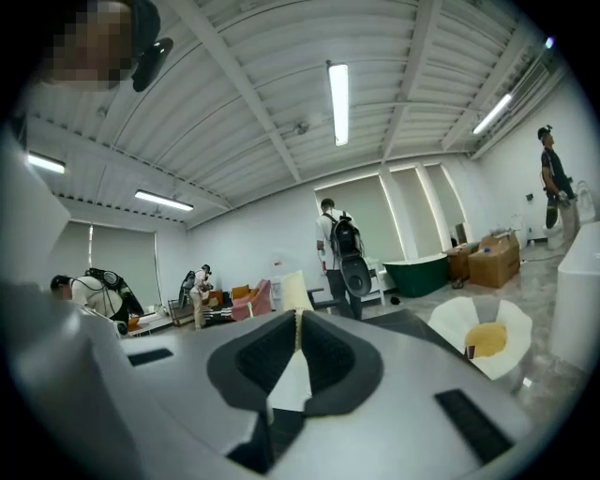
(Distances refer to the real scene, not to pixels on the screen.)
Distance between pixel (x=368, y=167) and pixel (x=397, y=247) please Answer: Straight line: 1.87 meters.
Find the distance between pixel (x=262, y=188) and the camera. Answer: Depth: 3.09 meters.
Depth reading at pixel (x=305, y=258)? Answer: Pixel (x=305, y=258) sits about 2.90 meters away.
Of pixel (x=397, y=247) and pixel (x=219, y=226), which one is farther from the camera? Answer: I'd go with pixel (x=219, y=226).
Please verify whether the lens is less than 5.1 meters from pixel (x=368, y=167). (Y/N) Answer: Y.
